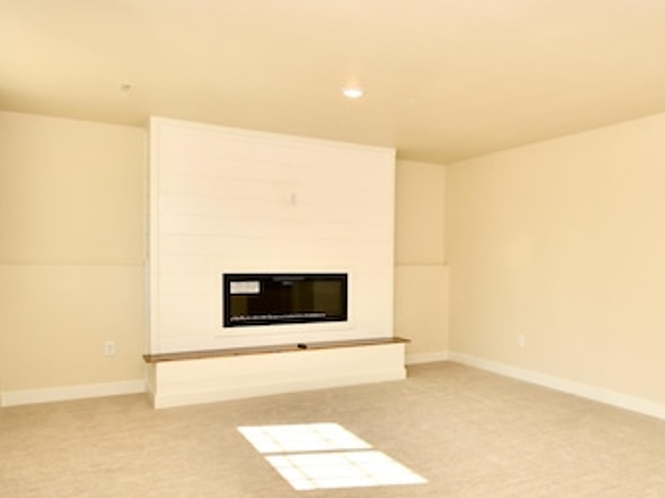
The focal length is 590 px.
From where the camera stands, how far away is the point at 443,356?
23.1 feet

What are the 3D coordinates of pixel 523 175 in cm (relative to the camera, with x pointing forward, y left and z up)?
(587, -200, 77)

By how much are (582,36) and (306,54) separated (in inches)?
61.1

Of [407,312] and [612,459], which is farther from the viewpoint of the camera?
[407,312]

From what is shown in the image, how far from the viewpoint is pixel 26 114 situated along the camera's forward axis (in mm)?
5629

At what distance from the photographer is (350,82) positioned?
4024 millimetres

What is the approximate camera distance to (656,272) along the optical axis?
4.32 metres

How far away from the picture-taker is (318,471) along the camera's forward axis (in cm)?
347

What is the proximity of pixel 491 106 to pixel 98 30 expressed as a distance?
8.46 ft

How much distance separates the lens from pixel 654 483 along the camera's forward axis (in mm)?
2946

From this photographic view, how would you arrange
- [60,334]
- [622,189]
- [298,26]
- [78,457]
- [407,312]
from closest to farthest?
[298,26] → [78,457] → [622,189] → [60,334] → [407,312]

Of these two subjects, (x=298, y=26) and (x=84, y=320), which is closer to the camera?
(x=298, y=26)

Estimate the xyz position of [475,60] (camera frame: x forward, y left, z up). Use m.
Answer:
(3.40, -0.85, 1.11)

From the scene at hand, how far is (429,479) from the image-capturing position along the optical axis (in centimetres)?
323

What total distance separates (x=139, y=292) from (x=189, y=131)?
155cm

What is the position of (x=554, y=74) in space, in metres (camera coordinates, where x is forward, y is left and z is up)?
(3.53, -1.40, 1.10)

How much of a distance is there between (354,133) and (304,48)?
230 centimetres

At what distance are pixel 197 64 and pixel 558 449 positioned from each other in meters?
3.35

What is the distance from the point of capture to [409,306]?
6.90 meters

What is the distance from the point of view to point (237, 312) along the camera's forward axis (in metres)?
5.77

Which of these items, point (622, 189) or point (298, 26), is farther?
point (622, 189)

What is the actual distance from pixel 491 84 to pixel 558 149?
192 centimetres

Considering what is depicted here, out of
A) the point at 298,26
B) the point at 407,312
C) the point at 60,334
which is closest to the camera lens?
the point at 298,26
